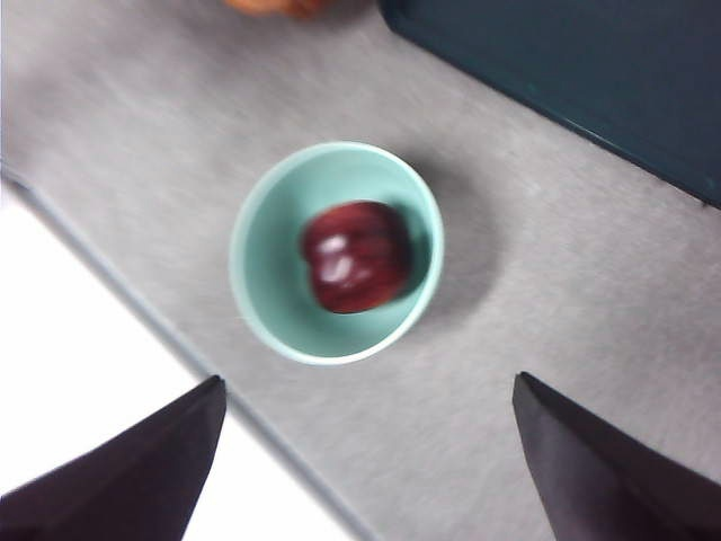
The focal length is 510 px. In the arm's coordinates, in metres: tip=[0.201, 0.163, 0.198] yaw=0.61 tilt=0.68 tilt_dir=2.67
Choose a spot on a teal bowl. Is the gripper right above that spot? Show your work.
Teal bowl: pixel (323, 175)
Spot straight below the gripper: (482, 386)
Gap right in the image ≈ -0.080 m
Gap up in the image ≈ 0.119 m
Image right, in the arm's axes = (cos(yaw), sin(yaw)) = (cos(0.61), sin(0.61)) = (0.820, 0.573)
Image up, in the arm's axes = (-sin(yaw), cos(yaw)) = (-0.573, 0.820)
Move = gap right × image right + gap up × image up = -0.080 × (0.820, 0.573) + 0.119 × (-0.573, 0.820) = (-0.134, 0.052) m
Goal = tip + move = (0.201, 0.163) + (-0.134, 0.052) = (0.067, 0.215) m
Length of the move = √((-0.134)² + 0.052²) = 0.144 m
Lined up (within 0.02 m)? 0.144 ≥ 0.02, so no
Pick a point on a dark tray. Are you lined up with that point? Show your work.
Dark tray: pixel (624, 72)
Spot straight below the gripper: (482, 386)
Gap right in the image ≈ 0.086 m
Gap up in the image ≈ 0.174 m
Image right, in the arm's axes = (cos(yaw), sin(yaw)) = (cos(0.61), sin(0.61)) = (0.820, 0.573)
Image up, in the arm's axes = (-sin(yaw), cos(yaw)) = (-0.573, 0.820)
Move = gap right × image right + gap up × image up = 0.086 × (0.820, 0.573) + 0.174 × (-0.573, 0.820) = (-0.029, 0.192) m
Goal = tip + move = (0.201, 0.163) + (-0.029, 0.192) = (0.172, 0.355) m
Length of the move = √((-0.029)² + 0.192²) = 0.194 m
Lined up (within 0.02 m)? 0.194 ≥ 0.02, so no
